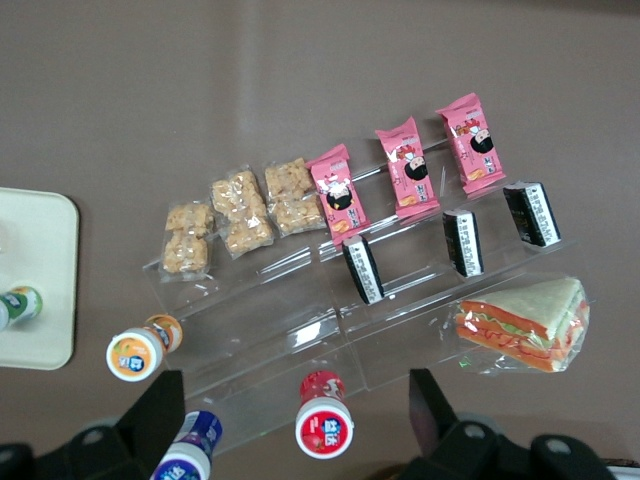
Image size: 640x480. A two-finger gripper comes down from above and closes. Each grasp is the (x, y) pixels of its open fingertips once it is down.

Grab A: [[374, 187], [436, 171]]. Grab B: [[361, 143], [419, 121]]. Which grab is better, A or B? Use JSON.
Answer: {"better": "A", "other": "off_balance"}

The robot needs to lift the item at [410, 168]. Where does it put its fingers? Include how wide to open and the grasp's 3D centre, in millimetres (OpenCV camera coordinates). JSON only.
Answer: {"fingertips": [[380, 180], [427, 165]], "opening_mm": 69, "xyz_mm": [110, -94, 532]}

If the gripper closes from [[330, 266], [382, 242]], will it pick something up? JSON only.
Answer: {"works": true}

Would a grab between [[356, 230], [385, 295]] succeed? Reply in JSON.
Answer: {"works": true}

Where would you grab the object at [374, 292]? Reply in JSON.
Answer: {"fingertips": [[341, 275], [381, 261]]}

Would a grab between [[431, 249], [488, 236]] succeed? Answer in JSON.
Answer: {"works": true}

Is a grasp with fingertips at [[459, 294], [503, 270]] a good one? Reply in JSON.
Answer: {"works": false, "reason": "misses"}

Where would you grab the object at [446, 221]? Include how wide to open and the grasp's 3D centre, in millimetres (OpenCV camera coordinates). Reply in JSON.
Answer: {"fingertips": [[434, 244], [484, 232]], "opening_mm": 62, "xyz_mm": [163, -2, 465]}

